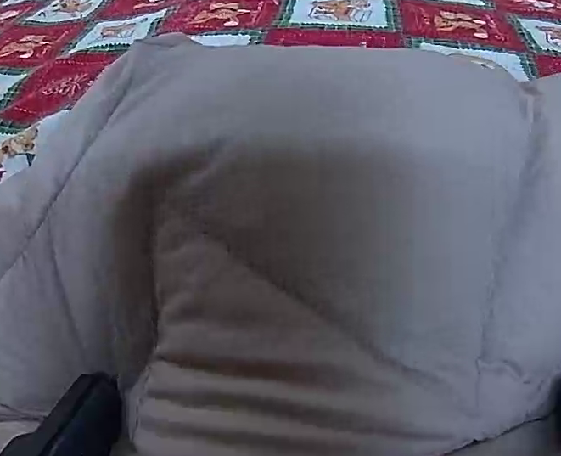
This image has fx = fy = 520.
Locate the beige quilted puffer jacket with one point. Answer 'absent' if you can't see it. Answer: (417, 239)
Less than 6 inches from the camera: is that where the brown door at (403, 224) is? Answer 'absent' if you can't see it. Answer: absent
Looking at this photo, what's the depth of the spot at (462, 304)? (in inches) Roughly is fine. Just the number. Answer: 4
the depth at the spot at (495, 8)? (in inches) Roughly is fine. Just the number. Answer: 16
